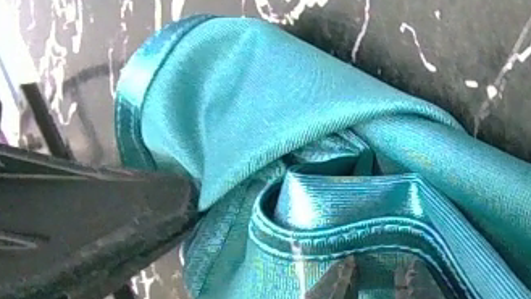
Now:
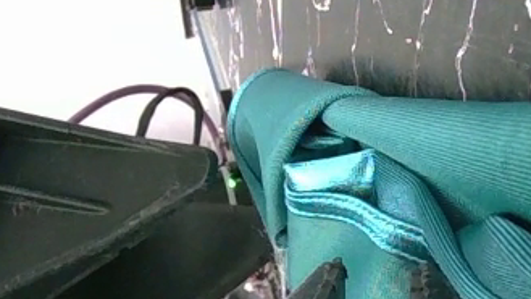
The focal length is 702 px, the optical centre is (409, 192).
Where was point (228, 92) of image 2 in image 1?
[38, 85]
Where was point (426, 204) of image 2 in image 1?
[526, 282]
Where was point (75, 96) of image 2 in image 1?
out of view
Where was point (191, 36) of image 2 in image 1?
out of view
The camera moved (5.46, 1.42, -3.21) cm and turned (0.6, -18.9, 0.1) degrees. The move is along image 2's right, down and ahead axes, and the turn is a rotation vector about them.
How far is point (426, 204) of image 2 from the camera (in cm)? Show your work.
Match in image 1: (526, 282)
Lens distortion: small
Corrected for the turn = (526, 282) rotated by (-0.6, 18.9, -0.1) degrees = (789, 300)
Parallax in x = 789 - 426 = 363 px
Pixels from centre = 789 - 409 = 380 px
Depth = (focal length × move right - pixels from centre × move ahead) / parallax = (702 × 5.46 - 380 × (-3.21)) / 363 = (3832.92 - (-1219.8)) / 363 = 5052.72 / 363 = 13.9 cm
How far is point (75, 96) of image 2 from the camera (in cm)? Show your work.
Match in image 1: out of view, so can't triangulate
Depth ≈ 71.5 cm
